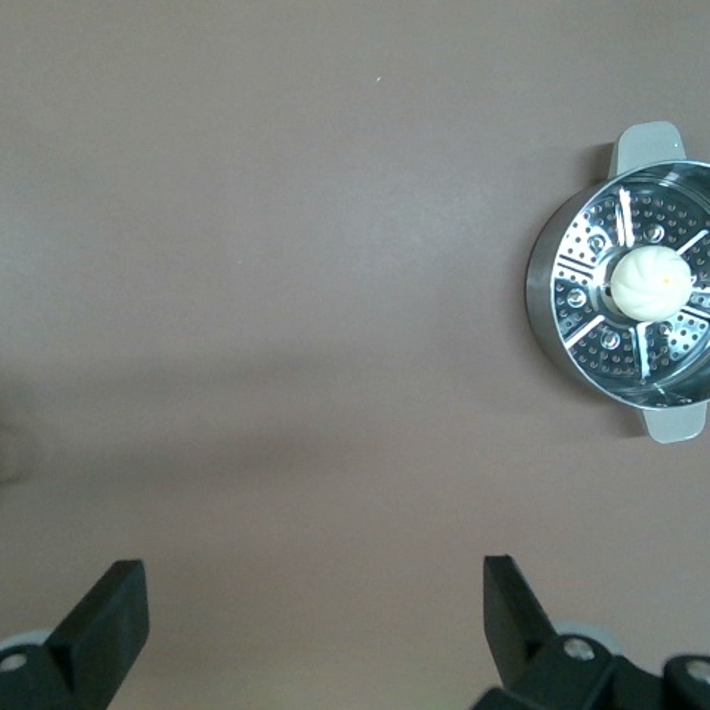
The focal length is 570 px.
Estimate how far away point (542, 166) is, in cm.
58.7
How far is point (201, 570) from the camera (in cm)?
63.7
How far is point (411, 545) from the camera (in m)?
0.637
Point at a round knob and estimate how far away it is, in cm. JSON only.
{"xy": [653, 284], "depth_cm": 56.3}
